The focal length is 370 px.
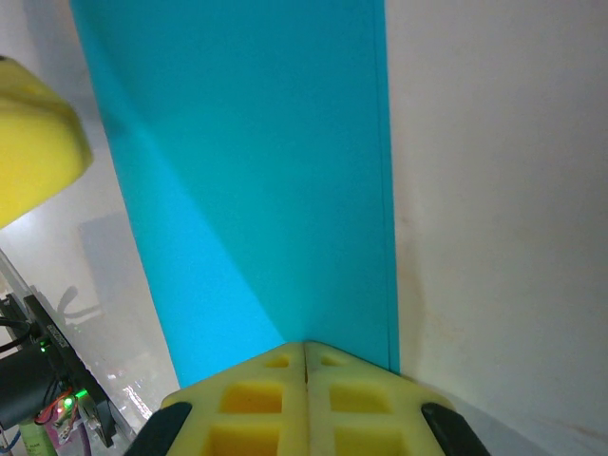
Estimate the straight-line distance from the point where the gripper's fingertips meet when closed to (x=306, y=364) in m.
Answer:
0.016

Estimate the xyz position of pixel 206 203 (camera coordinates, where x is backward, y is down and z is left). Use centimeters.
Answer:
(-10.0, -0.6, 2.6)

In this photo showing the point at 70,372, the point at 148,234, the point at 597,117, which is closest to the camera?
the point at 597,117

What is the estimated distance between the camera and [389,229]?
6.5 centimetres

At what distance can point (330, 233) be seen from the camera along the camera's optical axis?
0.073 metres

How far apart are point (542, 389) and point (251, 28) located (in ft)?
0.256

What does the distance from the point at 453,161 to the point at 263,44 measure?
41mm

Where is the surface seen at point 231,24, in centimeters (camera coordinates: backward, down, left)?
(-7.2, -4.0, 1.4)

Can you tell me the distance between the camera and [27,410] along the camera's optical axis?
13.34 inches

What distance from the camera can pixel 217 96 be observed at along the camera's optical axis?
83 mm

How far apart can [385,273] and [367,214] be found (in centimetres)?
1.2

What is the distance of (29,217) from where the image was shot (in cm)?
28.8

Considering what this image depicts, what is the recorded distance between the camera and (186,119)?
0.307 feet

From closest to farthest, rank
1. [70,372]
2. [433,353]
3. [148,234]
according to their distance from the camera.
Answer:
1. [433,353]
2. [148,234]
3. [70,372]

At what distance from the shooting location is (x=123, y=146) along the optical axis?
0.409 ft

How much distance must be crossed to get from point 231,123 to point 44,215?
0.232m

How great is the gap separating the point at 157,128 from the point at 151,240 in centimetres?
4.7

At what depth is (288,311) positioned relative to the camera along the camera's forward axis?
90mm

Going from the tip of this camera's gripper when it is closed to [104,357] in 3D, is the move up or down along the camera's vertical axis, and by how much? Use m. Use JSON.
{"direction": "down", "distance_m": 0.060}

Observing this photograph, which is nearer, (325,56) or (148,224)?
(325,56)

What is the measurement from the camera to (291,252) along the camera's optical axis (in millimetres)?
82

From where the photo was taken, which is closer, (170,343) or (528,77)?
(528,77)

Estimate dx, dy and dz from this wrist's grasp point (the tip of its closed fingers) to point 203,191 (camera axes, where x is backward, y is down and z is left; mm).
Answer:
(-5, -43, 27)

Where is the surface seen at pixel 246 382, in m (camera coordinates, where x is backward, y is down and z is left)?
(-0.071, 0.030, 0.011)

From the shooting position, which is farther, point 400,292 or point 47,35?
point 47,35

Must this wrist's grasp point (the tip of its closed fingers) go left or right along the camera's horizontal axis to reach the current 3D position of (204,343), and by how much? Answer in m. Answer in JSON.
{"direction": "left", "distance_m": 0.036}
